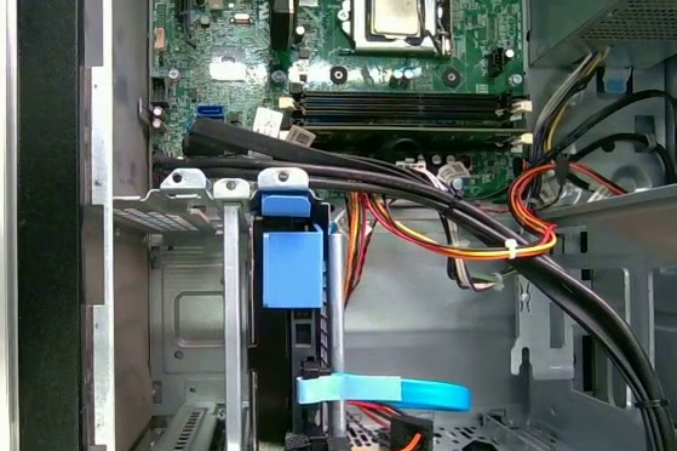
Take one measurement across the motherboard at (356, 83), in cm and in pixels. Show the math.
True span ~ 23.9 cm
Opposite edges: (153, 83), (523, 83)
Span in pixels = 523 - 153 = 370 px
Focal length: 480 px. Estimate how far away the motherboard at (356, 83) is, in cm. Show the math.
Distance from the camera = focal length * true span / span in pixels = 480 * 23.9 / 370 = 31.0 cm
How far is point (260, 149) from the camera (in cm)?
23.5
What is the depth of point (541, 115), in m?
0.31
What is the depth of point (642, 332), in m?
0.22
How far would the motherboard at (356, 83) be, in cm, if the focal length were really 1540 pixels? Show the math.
Distance from the camera = focal length * true span / span in pixels = 1540 * 23.9 / 370 = 99.5 cm
